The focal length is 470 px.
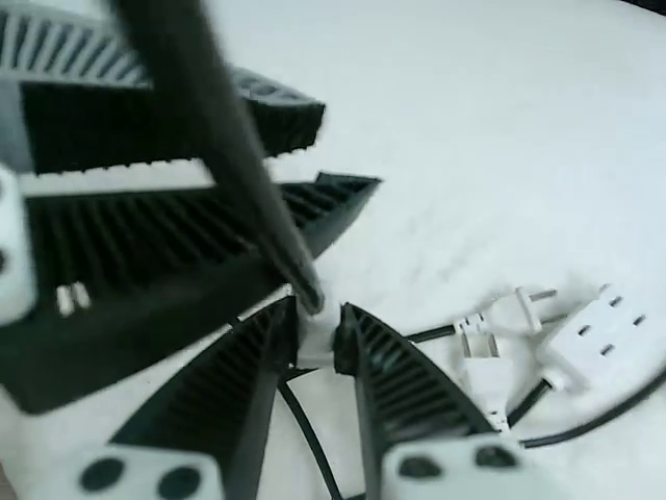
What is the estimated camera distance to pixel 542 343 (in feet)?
0.742

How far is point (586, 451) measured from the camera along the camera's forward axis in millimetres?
201

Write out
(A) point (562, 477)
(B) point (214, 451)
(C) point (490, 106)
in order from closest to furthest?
1. (B) point (214, 451)
2. (A) point (562, 477)
3. (C) point (490, 106)

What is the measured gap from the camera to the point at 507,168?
0.943 ft

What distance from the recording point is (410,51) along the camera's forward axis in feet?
1.170

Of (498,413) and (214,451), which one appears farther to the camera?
(498,413)

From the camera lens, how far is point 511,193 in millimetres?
277

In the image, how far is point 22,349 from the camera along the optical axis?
68 millimetres

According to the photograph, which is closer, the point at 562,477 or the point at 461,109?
the point at 562,477

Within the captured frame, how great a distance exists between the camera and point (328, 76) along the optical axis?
348 mm

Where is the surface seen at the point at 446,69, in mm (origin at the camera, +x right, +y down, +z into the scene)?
(86, -125, 342)

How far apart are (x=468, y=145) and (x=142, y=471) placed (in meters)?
0.275

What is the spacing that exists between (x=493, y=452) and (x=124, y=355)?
0.063m

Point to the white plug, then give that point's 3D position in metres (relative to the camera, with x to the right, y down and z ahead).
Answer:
(313, 342), at (-0.004, 0.027, 0.130)

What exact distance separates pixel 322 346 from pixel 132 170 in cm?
23.5

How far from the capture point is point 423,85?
0.334 metres

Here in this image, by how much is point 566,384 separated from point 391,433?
167 mm

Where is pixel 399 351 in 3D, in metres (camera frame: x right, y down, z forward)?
(0.016, 0.025, 0.107)
